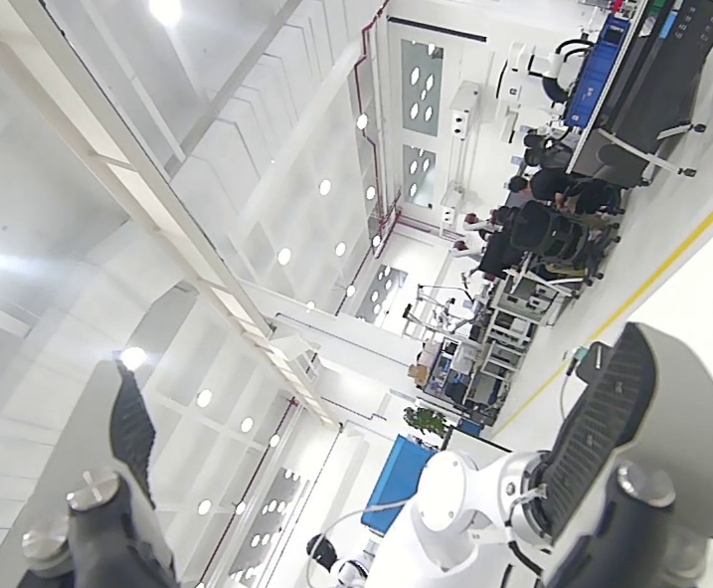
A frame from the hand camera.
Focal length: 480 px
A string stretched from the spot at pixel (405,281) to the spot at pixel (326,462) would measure 276 centimetres.
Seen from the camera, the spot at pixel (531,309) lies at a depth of 591 centimetres.
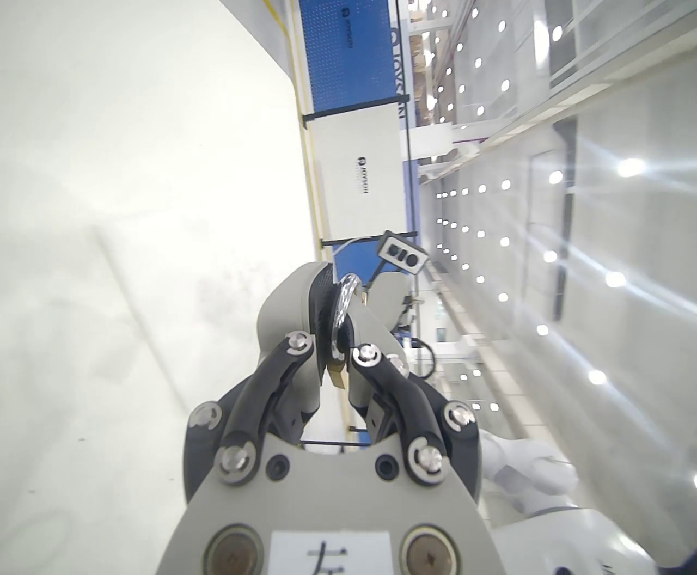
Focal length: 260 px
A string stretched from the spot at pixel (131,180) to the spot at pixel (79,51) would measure 9 centimetres.
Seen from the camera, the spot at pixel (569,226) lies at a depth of 516 centimetres.
